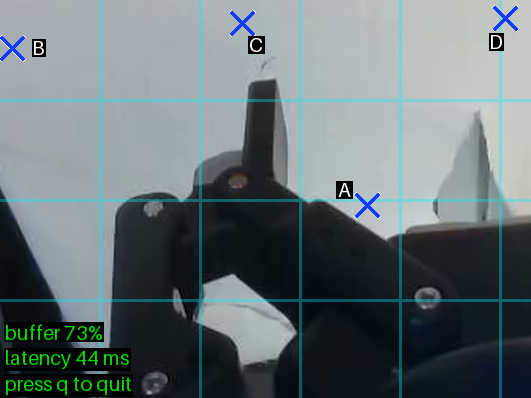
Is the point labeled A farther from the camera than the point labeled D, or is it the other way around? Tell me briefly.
The point labeled A is the more distant one.
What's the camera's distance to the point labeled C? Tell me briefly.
Looks like 26 inches.
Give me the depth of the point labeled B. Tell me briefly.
27 inches.
